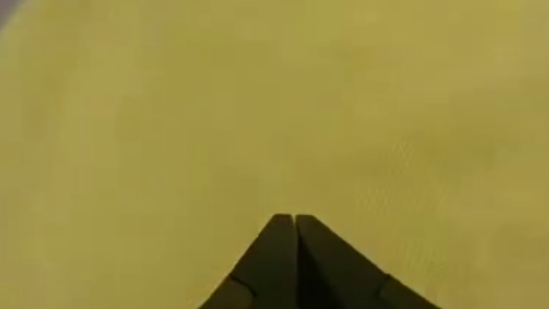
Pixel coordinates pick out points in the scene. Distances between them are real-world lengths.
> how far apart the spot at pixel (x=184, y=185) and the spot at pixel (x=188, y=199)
0.6 cm
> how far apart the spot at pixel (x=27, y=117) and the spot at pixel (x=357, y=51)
14.4 cm
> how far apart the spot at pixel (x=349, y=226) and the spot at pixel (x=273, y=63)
7.5 cm
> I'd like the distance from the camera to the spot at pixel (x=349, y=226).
16.0 cm
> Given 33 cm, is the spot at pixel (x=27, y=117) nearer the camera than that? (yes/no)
yes
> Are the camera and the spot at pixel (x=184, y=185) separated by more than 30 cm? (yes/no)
no
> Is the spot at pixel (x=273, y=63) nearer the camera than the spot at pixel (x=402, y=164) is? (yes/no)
no
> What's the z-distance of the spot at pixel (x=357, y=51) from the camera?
19.3 cm
